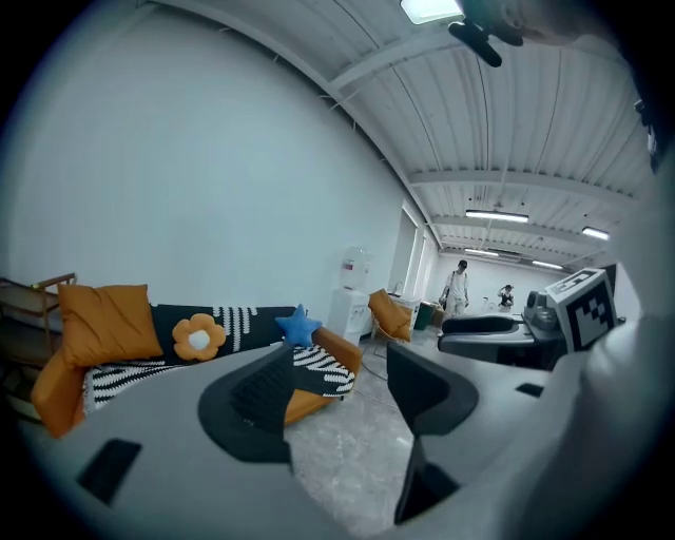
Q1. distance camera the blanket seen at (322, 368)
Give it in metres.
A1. Seen from the camera, the blanket seen at (322, 368) lies at a depth of 0.878 m.

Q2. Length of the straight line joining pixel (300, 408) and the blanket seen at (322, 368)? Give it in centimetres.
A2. The straight-line distance between pixel (300, 408) and the blanket seen at (322, 368) is 28.4 cm.

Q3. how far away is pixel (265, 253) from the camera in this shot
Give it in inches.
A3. Along the camera's viewing axis, pixel (265, 253) is 41.8 in out.

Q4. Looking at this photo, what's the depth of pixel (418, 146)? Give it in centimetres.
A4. The distance between the lens and pixel (418, 146) is 161.5 cm.

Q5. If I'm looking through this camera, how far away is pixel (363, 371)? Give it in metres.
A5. The distance from the camera to pixel (363, 371) is 1.421 m.

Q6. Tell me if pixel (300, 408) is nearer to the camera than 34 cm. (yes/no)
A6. No

